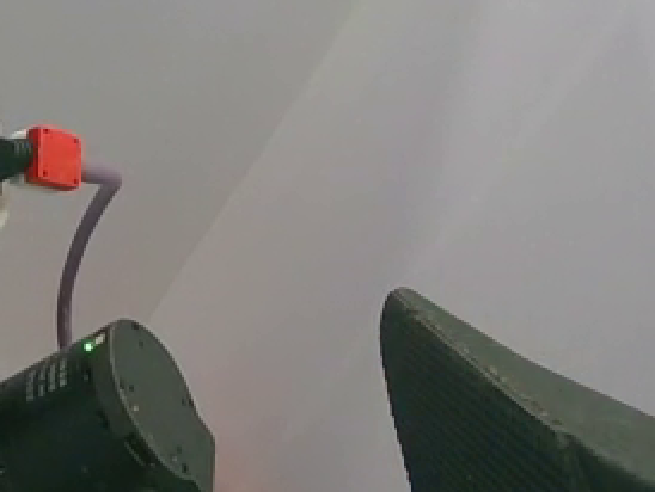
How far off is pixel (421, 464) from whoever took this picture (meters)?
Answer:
0.131
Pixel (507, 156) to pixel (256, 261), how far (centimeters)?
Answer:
31.2
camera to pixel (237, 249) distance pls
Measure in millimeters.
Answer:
1088
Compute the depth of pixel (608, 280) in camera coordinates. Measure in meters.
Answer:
0.856
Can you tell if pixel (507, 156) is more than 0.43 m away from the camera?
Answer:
yep
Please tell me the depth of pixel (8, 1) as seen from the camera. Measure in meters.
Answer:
0.727
